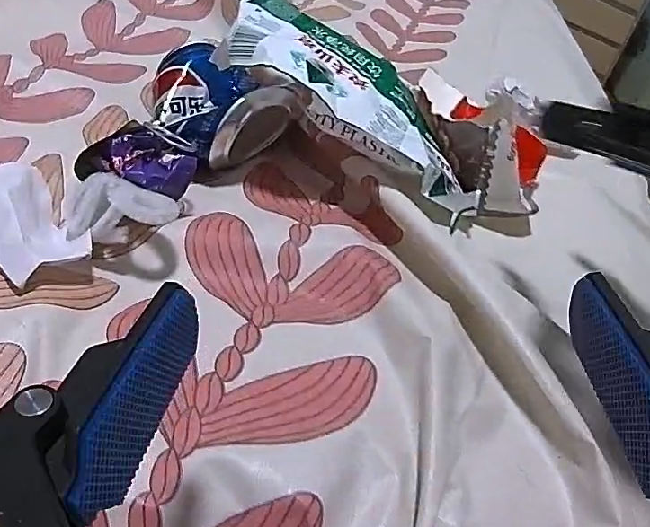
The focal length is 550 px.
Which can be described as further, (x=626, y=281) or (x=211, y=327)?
(x=626, y=281)

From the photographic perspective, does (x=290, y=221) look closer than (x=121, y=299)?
No

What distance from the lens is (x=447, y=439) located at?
0.198 meters

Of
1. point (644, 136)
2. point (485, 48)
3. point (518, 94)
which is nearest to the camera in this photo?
point (644, 136)

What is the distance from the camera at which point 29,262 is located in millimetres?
211

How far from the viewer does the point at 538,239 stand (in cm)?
32.5

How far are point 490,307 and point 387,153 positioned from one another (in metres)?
0.103

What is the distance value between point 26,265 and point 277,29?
187 millimetres

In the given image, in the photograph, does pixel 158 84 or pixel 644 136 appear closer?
pixel 644 136

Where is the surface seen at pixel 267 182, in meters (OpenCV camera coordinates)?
(-0.033, -0.046, 0.316)

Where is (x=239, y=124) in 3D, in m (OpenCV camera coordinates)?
(-0.047, -0.074, 0.292)

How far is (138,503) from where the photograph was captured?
157mm

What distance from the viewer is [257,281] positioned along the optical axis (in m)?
0.246

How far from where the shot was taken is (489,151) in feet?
1.007

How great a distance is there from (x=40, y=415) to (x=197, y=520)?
0.326 ft

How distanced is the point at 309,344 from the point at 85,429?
14.3 centimetres

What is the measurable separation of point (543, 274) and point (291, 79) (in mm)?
176

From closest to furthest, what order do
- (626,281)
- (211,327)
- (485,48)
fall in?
(211,327) < (626,281) < (485,48)

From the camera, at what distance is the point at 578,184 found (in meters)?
0.386

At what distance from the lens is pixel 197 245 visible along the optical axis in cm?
26.1

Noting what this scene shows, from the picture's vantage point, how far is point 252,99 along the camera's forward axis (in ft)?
0.950

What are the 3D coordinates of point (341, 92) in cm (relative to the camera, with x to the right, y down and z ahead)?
(0.8, -9.1, 28.5)

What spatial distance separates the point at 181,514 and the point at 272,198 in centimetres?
18.6
